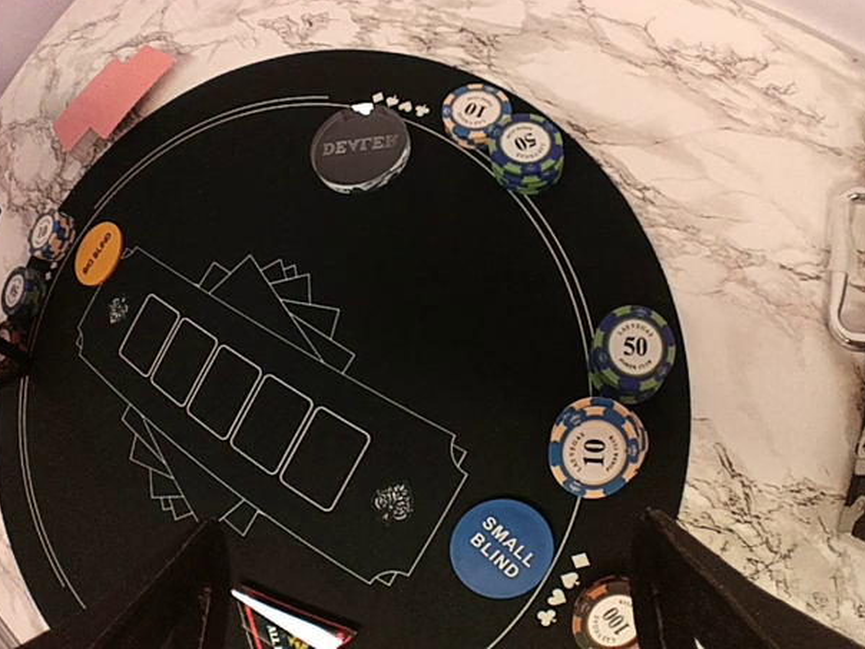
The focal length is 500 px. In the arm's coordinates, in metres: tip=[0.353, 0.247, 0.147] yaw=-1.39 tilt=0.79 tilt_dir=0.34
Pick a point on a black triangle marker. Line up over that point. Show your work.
Black triangle marker: at (288, 622)
Where the gripper would land: (474, 501)
Offset right in the image: about -0.096 m
Offset up in the image: about -0.068 m
Image right, in the arm's axes = (cos(yaw), sin(yaw)) = (cos(-1.39), sin(-1.39)) = (0.180, -0.984)
Image up, in the arm's axes = (-sin(yaw), cos(yaw)) = (0.984, 0.180)
Move = offset right * image right + offset up * image up = -0.096 * (0.180, -0.984) + (-0.068) * (0.984, 0.180) = (-0.084, 0.082) m
Goal = tip + move = (0.353, 0.247) + (-0.084, 0.082) = (0.269, 0.329) m
Length of the move = sqrt((-0.084)^2 + 0.082^2) = 0.117 m
Lined up before the move (within 0.02 m)? 0.117 >= 0.02, so no
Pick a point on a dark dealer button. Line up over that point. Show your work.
Dark dealer button: at (360, 149)
Where the gripper would land: (474, 501)
Offset right in the image: about -0.058 m
Offset up in the image: about 0.194 m
Image right, in the arm's axes = (cos(yaw), sin(yaw)) = (cos(-1.39), sin(-1.39)) = (0.180, -0.984)
Image up, in the arm's axes = (-sin(yaw), cos(yaw)) = (0.984, 0.180)
Move = offset right * image right + offset up * image up = -0.058 * (0.180, -0.984) + 0.194 * (0.984, 0.180) = (0.180, 0.092) m
Goal = tip + move = (0.353, 0.247) + (0.180, 0.092) = (0.533, 0.339) m
Length of the move = sqrt(0.180^2 + 0.092^2) = 0.202 m
Lined up before the move (within 0.02 m)? 0.202 >= 0.02, so no
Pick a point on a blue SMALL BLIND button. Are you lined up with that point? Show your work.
Blue SMALL BLIND button: at (503, 546)
Where the gripper would land: (474, 501)
Offset right in the image: about 0.013 m
Offset up in the image: about -0.022 m
Image right, in the arm's axes = (cos(yaw), sin(yaw)) = (cos(-1.39), sin(-1.39)) = (0.180, -0.984)
Image up, in the arm's axes = (-sin(yaw), cos(yaw)) = (0.984, 0.180)
Move = offset right * image right + offset up * image up = 0.013 * (0.180, -0.984) + (-0.022) * (0.984, 0.180) = (-0.019, -0.017) m
Goal = tip + move = (0.353, 0.247) + (-0.019, -0.017) = (0.334, 0.230) m
Length of the move = sqrt((-0.019)^2 + (-0.017)^2) = 0.025 m
Lined up (within 0.02 m)? 0.025 >= 0.02, so no
